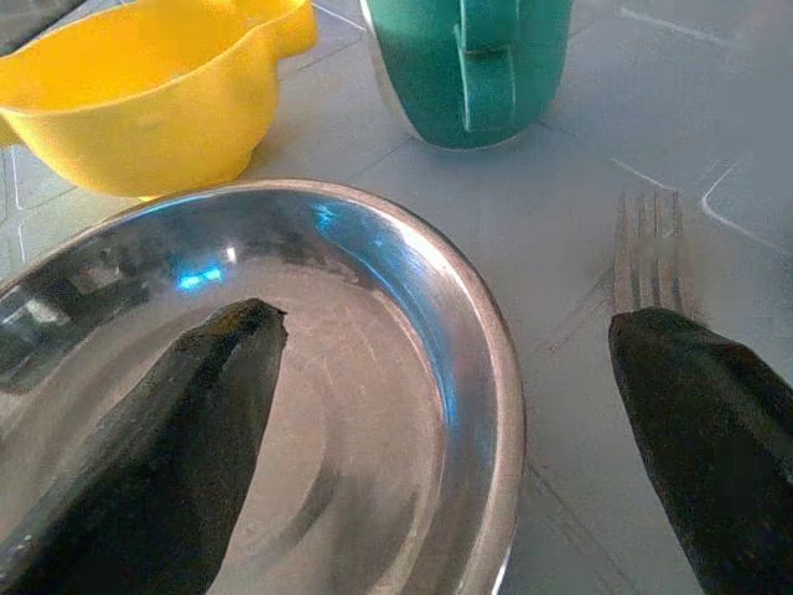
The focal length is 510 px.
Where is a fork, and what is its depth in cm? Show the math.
Pixel: (651, 260)
Endpoints: (615, 255), (685, 255)
Size in pixels = 685 − 615 = 70 px
Actual size ≈ 2.2 cm
Distance = focal length × actual size / size in pixels = 510 × 2.2 / 70 = 16.0 cm
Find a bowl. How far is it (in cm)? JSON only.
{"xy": [384, 492], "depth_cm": 12.2}
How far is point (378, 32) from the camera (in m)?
0.174
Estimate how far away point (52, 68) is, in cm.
21.2
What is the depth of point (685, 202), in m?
0.179
